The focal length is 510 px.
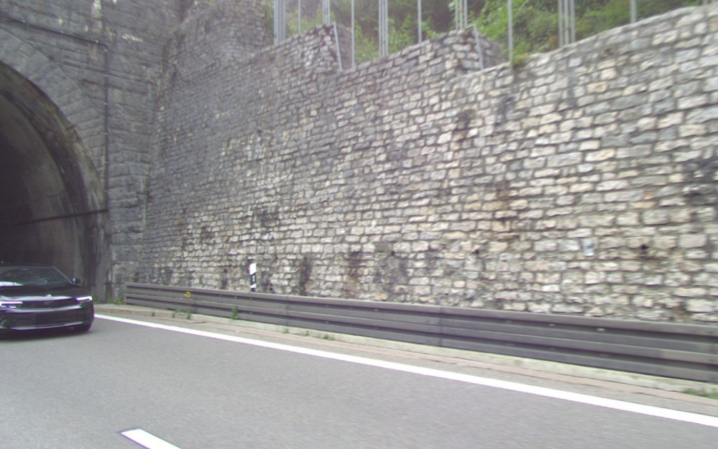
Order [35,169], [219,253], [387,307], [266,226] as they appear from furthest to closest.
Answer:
[35,169], [219,253], [266,226], [387,307]

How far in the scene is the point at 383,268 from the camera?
31.7ft

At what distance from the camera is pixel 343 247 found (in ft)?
34.8

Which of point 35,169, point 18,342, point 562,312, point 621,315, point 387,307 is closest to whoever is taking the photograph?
point 621,315

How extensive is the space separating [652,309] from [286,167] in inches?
351

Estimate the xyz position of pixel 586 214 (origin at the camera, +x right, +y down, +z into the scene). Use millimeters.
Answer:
(3245, -140, 7056)

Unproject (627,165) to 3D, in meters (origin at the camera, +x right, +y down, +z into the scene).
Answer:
(3.71, -0.80, 6.82)

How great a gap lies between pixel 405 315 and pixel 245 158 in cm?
760

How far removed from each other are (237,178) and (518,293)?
29.7ft

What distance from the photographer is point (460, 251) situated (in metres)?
8.53

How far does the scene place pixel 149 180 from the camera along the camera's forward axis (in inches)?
719

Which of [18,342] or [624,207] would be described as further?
[18,342]

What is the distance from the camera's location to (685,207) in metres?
6.14

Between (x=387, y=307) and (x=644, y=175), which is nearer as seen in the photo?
(x=644, y=175)

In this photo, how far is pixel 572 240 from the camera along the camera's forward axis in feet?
23.5

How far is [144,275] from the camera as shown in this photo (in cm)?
1702

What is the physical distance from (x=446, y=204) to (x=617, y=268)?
319 centimetres

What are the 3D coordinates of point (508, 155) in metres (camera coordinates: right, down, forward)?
(2.48, -1.11, 8.33)

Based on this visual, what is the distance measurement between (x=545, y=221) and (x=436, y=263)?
2.08m

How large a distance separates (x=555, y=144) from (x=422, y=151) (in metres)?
2.71

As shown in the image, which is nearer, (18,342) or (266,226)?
(18,342)

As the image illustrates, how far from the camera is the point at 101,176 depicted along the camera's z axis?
1753 cm

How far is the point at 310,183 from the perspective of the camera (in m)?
11.9
